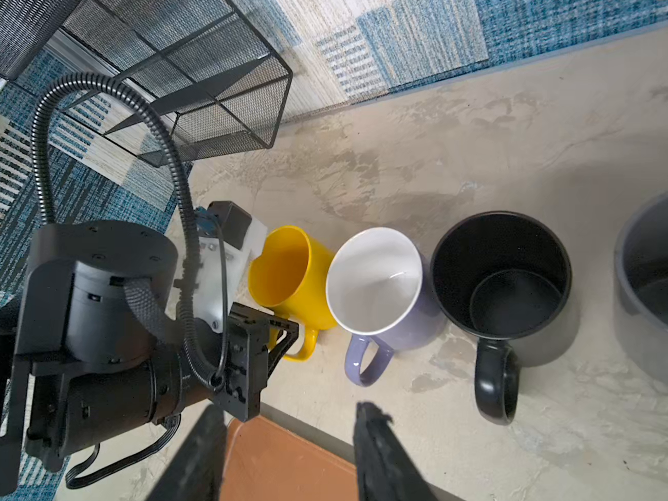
**If the arm was aimed at the black mug @ 502,275 but stopped at the lavender mug @ 379,288, on which side of its target did it miss, left or right?
1) left
2) right**
1

**Suppose a calibration error shifted a marker from the yellow mug @ 286,279 to the black mug @ 502,275. In which direction is the shift, left or right?
1) left
2) right**
2

